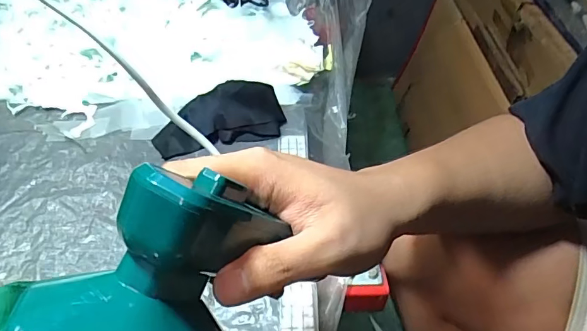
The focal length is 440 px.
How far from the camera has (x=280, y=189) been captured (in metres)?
0.22

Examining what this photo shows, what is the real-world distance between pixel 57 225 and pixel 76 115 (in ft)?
0.56

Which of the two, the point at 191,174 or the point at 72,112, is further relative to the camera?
the point at 72,112

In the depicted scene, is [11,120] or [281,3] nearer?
[11,120]

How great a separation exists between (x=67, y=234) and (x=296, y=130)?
274 millimetres

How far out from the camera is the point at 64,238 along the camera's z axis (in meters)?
0.43

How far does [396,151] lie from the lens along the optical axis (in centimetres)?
180.6

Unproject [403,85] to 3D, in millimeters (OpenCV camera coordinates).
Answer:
(451, -327, 1822)

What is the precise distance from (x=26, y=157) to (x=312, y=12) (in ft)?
1.48

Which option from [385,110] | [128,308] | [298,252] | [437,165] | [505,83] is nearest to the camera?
[128,308]

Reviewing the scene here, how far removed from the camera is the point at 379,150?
1.77 m

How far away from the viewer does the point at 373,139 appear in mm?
1777

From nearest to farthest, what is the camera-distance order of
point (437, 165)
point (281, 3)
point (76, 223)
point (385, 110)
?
point (437, 165) < point (76, 223) < point (281, 3) < point (385, 110)

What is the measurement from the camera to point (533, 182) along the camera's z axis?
337mm

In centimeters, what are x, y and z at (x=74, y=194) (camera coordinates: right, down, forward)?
(-23.4, 3.1, 47.4)

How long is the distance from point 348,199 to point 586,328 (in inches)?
11.66

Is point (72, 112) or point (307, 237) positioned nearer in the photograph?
point (307, 237)

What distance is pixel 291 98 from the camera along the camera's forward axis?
61.6 centimetres

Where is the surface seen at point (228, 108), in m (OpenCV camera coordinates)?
(-0.078, -0.067, 0.528)

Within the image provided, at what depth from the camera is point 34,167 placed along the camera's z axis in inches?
19.61

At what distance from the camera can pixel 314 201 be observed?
0.22 m

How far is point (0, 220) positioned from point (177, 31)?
1.171 ft

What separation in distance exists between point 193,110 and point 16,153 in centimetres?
20.7
